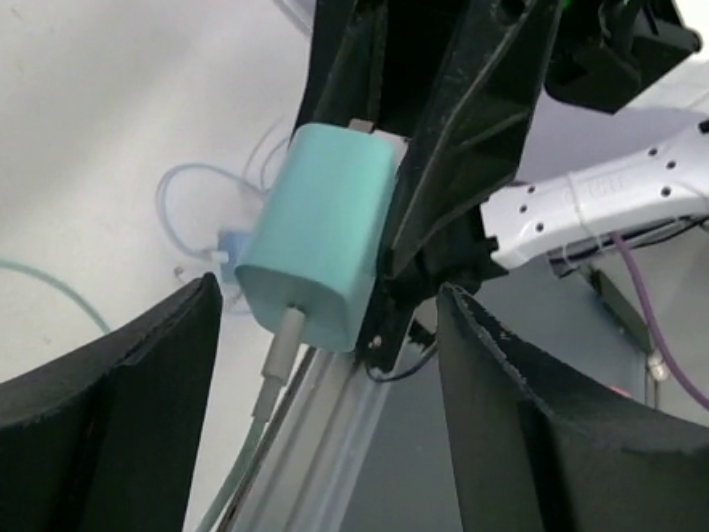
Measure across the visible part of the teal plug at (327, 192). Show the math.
Real span ~ 4.6 cm
Edge pixels: (295, 308), (346, 128)
Span in the image = sqrt((346 - 295)**2 + (308 - 128)**2) = 187 px
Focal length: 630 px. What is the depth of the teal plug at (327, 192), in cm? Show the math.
Depth = focal length * real span / span in the image = 630 * 4.6 / 187 = 15.5 cm
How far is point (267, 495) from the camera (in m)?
0.493
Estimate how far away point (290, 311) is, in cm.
14.9
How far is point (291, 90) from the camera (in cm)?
69.5
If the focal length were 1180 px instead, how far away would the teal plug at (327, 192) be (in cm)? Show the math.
Depth = focal length * real span / span in the image = 1180 * 4.6 / 187 = 29.0 cm
